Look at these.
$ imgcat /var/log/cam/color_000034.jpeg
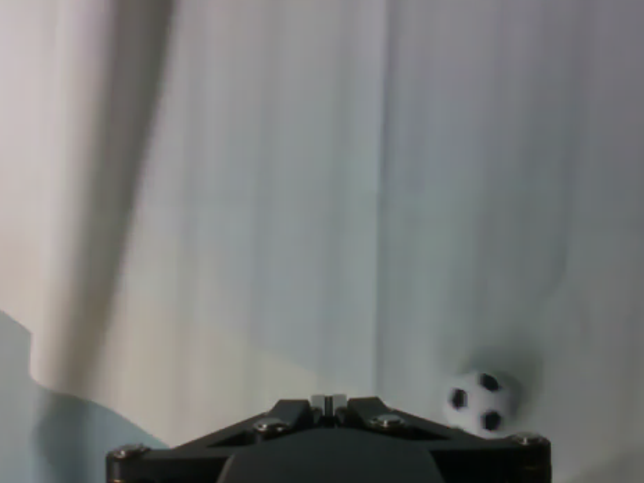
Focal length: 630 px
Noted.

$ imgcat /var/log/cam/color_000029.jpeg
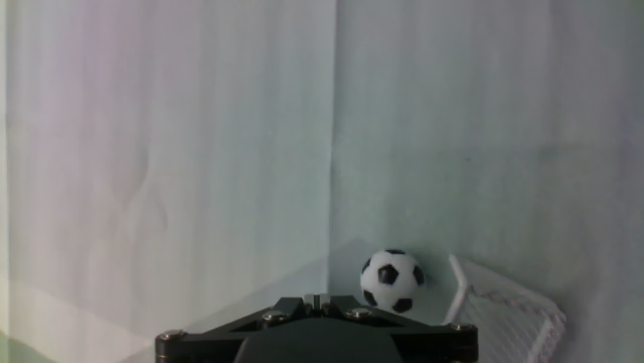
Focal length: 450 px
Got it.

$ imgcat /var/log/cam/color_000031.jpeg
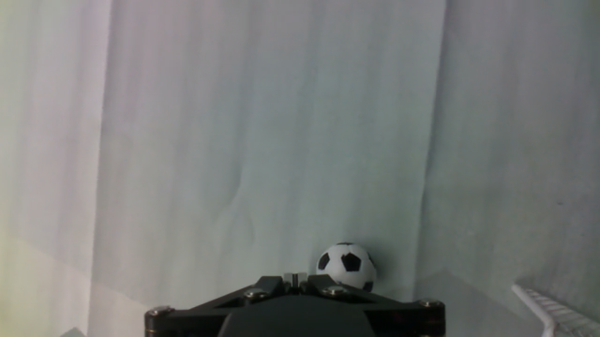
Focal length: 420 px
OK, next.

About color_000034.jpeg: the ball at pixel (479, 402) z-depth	11.8 inches.
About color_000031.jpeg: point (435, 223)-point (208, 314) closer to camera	Point (208, 314).
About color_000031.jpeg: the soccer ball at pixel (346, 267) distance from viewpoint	9.3 inches.
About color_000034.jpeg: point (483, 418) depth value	11.7 inches.
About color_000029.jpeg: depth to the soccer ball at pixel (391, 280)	9.2 inches.
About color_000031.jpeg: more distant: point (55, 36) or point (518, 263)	Point (55, 36).
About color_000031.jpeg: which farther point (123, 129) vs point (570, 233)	Point (123, 129).
